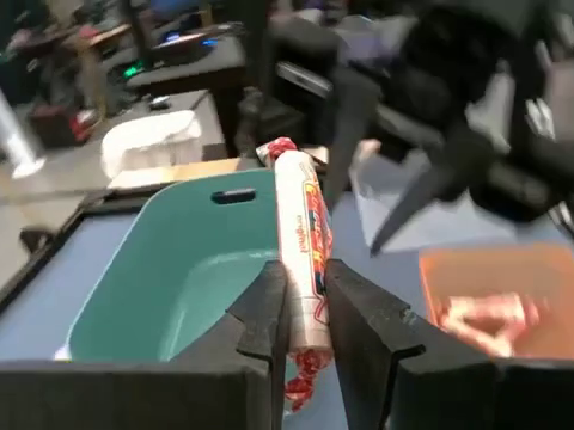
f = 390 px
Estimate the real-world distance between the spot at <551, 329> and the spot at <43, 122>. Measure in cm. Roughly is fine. 464 centimeters
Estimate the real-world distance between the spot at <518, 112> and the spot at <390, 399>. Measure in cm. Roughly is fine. 58 centimeters
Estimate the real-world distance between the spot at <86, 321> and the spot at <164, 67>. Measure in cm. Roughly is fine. 91 centimeters
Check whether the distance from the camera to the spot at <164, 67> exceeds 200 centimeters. no
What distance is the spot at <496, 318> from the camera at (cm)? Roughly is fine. 37 centimeters
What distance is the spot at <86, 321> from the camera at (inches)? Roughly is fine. 12 inches
